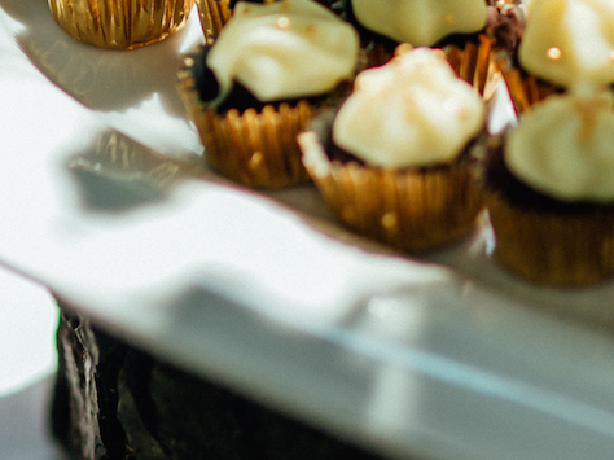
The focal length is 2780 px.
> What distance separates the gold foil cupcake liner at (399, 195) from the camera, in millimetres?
About 556 millimetres from the camera.
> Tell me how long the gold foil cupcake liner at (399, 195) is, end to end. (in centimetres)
Around 3.5 centimetres, longest side.
